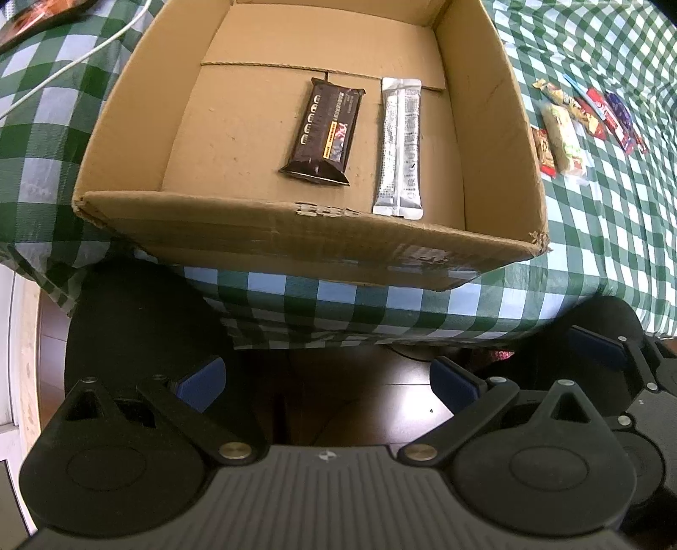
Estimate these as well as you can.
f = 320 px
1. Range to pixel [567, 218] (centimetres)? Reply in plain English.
Relative to the camera, pixel [567, 218] sits at a depth of 30 cm.
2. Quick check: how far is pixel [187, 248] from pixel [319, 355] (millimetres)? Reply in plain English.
The distance from pixel [187, 248] to pixel [319, 355] is 532 mm.
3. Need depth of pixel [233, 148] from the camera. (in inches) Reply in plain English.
The estimated depth of pixel [233, 148] from the camera is 10 in.
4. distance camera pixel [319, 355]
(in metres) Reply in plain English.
From where the picture was taken, pixel [319, 355] is about 0.70 m away.
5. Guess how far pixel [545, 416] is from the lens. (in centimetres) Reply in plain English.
Along the camera's viewing axis, pixel [545, 416] is 6 cm out.
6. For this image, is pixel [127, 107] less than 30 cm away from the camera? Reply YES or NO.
YES
